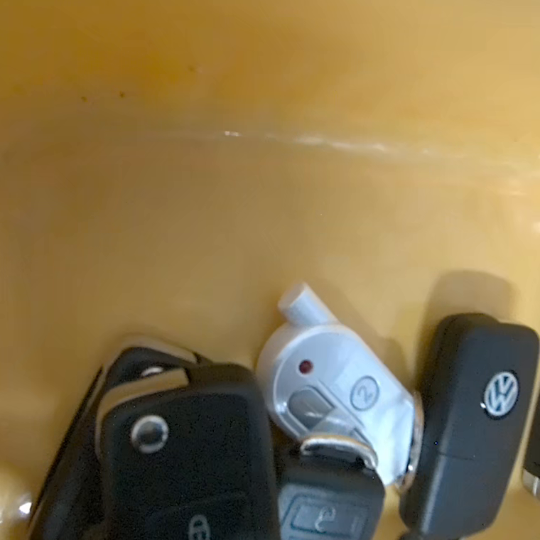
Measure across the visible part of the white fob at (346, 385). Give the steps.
Real span ≈ 2.7 cm
Opposite edges: (294, 437), (376, 356)
Apparent span = √((376 − 294)² + (437 − 356)²) = 115 px
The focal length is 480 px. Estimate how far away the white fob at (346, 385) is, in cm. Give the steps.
Depth = focal length × real span / apparent span = 480 × 2.7 / 115 = 11.3 cm
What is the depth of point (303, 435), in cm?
11.2
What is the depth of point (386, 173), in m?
0.123
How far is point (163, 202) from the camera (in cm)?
10.5
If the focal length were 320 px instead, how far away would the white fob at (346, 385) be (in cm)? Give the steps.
Depth = focal length × real span / apparent span = 320 × 2.7 / 115 = 7.5 cm
